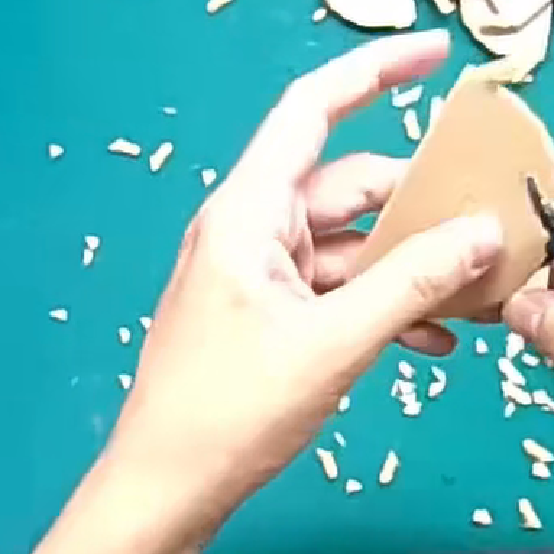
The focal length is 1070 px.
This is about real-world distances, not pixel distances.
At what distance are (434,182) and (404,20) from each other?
0.231 metres

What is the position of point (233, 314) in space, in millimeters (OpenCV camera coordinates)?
(-11, 10, 272)

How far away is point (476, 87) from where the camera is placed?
0.277 metres

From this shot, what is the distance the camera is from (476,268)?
0.927ft

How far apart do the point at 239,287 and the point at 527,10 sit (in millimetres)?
273

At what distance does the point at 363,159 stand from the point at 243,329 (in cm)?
6.4

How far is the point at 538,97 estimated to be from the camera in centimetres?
49.4

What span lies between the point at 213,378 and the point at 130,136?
10.50 inches

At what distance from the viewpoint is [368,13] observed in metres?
0.501

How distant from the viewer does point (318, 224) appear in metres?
0.299

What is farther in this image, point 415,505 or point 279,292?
point 415,505

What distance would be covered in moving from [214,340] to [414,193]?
0.068 m

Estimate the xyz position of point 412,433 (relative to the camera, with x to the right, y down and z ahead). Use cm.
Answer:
(6.2, 7.2, 48.9)

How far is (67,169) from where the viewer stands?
0.518 m

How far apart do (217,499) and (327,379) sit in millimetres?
42

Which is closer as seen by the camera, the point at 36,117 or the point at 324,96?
the point at 324,96

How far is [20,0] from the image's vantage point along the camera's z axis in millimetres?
527

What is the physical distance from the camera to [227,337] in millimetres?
271

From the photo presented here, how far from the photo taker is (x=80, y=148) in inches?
20.43

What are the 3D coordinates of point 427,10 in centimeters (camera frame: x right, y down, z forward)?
(6.9, -12.2, 49.7)
